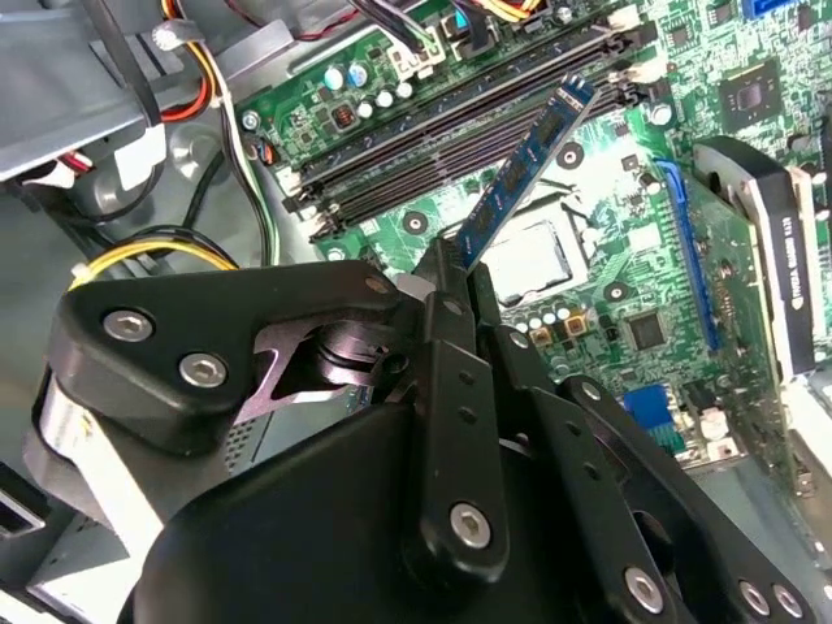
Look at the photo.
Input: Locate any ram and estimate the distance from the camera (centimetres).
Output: <520, 170>, 15.0 cm
